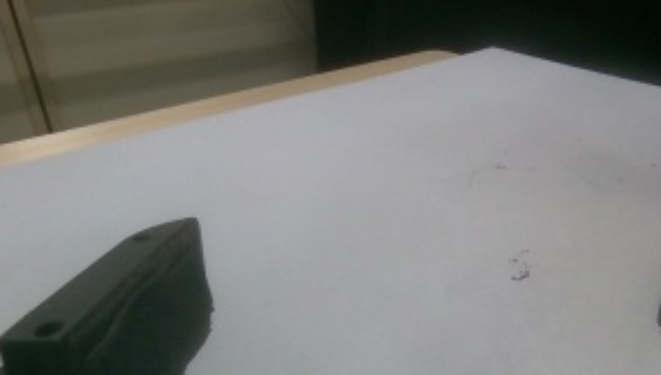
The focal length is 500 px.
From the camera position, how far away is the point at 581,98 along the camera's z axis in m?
0.52

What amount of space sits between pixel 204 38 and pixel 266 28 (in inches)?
9.79

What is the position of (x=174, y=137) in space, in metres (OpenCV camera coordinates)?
(-0.124, -0.040, 0.420)

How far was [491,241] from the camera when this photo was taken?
0.29 m

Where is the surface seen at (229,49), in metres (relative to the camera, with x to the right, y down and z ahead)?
(-0.333, -0.463, 1.747)

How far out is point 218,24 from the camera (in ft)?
5.52

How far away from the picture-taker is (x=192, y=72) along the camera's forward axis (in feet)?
5.53

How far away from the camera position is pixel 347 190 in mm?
344

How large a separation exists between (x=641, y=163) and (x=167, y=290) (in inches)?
16.25

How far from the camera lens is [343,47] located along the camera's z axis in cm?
159.7

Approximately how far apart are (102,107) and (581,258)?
1.50 metres

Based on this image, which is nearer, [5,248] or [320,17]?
[5,248]

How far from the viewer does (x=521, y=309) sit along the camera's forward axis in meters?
0.24

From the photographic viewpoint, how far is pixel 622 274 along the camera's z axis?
262 millimetres

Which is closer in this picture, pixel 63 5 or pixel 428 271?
pixel 428 271

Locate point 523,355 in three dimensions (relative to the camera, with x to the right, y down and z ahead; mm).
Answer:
(87, 75, 214)

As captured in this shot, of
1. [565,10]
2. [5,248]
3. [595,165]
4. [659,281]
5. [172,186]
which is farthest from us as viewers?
[565,10]

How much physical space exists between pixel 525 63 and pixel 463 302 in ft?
1.63

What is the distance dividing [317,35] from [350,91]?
1.20 meters

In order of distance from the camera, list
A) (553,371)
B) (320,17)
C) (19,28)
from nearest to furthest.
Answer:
(553,371) → (19,28) → (320,17)

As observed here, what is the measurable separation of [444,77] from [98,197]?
1.313ft

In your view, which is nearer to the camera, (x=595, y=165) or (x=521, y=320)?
(x=521, y=320)

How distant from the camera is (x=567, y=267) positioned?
268 millimetres
